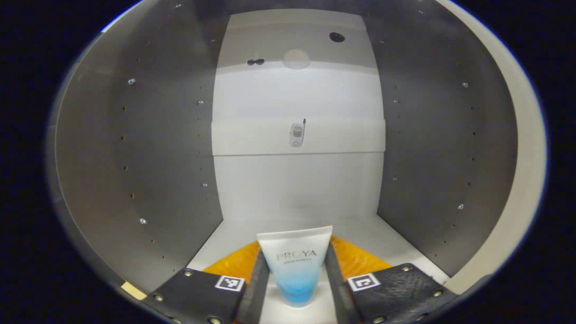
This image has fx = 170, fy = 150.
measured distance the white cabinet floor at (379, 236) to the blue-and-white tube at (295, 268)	259 mm.
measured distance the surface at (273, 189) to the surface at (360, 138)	226 mm.
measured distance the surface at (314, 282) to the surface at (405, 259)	201 mm.
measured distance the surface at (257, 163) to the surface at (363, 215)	290 mm.
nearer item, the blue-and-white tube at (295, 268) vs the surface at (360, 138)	The blue-and-white tube at (295, 268).
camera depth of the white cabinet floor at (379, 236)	275 mm.
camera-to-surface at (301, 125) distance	332 mm.
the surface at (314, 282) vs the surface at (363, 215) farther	The surface at (363, 215).
